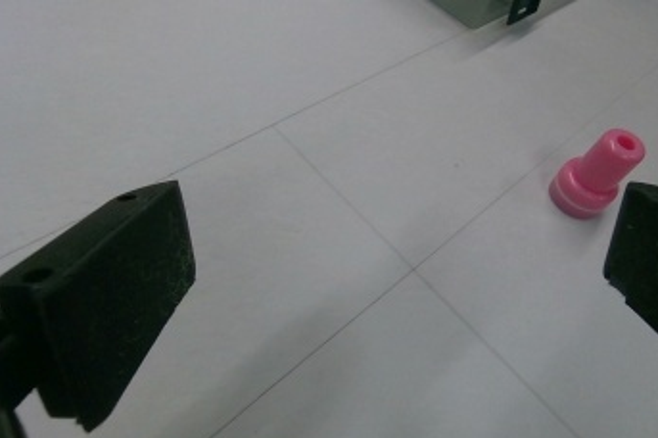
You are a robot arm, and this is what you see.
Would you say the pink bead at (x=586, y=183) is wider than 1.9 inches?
no

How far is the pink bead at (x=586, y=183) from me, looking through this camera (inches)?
I'd estimate 6.9 inches.

